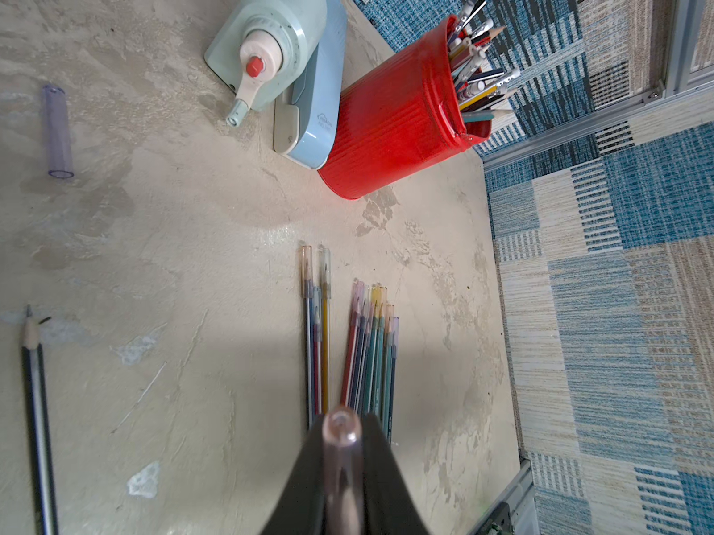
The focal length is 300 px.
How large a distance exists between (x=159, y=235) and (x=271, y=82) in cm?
13.2

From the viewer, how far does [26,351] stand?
0.462 feet

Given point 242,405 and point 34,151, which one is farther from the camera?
point 242,405

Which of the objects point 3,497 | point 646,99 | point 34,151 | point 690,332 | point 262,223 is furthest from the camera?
point 646,99

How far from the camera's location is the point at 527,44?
21.54 inches

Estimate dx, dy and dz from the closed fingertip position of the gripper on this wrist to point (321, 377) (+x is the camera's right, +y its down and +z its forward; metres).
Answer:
(-0.030, 0.045, 0.177)

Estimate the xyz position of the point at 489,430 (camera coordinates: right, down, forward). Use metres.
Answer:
(0.239, 0.276, 0.558)

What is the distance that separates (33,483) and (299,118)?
0.26 metres

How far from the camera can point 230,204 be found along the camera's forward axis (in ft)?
0.76

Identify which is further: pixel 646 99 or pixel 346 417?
pixel 646 99

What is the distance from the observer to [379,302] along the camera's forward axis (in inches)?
14.09

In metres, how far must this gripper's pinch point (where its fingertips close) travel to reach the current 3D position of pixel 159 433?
0.15

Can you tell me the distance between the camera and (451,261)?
55.3cm

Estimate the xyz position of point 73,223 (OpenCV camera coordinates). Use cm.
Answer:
(-15.7, -2.3, 16.1)

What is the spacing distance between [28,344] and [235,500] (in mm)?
150

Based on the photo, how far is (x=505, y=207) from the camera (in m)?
0.81

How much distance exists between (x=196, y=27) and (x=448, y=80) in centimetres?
20.3

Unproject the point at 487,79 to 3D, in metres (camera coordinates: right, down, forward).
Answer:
(0.101, -0.137, 0.230)

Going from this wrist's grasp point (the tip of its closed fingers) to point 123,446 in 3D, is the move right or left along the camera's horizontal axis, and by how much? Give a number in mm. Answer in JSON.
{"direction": "left", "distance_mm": 126}

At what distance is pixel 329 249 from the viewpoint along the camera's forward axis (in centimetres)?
31.0

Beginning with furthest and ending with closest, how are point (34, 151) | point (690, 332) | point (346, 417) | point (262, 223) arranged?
point (690, 332) > point (262, 223) > point (34, 151) > point (346, 417)

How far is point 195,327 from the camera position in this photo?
20.0 cm

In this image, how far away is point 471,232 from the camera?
648 millimetres

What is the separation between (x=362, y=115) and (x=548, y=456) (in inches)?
30.92

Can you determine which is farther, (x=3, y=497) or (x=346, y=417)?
(x=3, y=497)

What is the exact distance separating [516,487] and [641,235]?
0.54 metres

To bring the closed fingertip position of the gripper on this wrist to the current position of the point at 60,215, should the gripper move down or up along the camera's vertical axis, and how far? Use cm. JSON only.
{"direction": "up", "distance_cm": 7.5}
